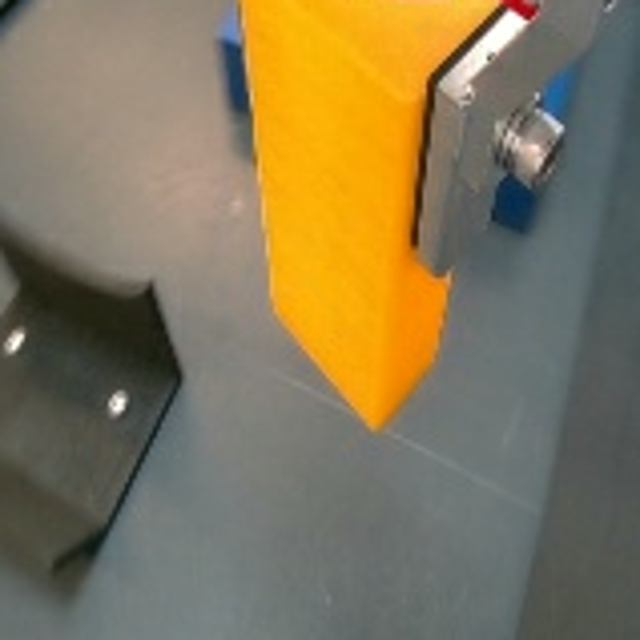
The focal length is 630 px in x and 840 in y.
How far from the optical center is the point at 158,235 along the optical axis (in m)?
0.420

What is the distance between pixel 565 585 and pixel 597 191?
21.5 cm

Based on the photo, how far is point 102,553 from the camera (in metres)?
0.337

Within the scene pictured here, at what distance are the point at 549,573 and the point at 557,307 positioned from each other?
130 mm

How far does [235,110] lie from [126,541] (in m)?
0.245

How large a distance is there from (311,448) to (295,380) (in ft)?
0.111

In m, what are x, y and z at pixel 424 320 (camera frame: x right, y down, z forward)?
(0.028, 0.000, 0.165)

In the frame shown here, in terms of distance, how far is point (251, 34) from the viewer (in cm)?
13.1

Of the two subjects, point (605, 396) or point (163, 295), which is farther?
point (163, 295)

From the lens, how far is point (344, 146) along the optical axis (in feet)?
0.408

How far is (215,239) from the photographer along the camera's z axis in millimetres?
418

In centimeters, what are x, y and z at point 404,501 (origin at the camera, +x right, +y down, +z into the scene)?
(4.5, 7.2, 34.1)

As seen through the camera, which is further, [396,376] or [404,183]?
[396,376]

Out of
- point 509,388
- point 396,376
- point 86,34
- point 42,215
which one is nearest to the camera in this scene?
point 396,376

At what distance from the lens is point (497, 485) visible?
0.342 m

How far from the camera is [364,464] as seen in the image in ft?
1.149

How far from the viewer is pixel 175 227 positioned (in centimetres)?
42.3

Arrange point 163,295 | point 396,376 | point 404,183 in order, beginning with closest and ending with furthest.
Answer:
point 404,183, point 396,376, point 163,295

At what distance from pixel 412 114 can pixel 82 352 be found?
31.6 centimetres

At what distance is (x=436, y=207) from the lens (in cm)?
11.8

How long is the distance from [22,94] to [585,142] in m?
0.426

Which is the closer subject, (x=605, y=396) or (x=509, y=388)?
(x=605, y=396)

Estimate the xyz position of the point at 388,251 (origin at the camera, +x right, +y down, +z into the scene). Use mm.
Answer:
(15, -11, 133)
